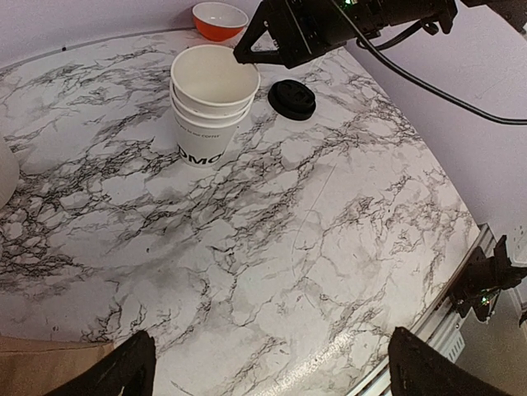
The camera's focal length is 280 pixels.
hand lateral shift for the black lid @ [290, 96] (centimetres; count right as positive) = +3.5
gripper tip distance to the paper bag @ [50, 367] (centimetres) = 18.4
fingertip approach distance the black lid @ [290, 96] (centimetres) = 43.1
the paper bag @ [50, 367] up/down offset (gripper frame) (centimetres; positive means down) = +8.2
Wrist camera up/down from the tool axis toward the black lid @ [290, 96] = up
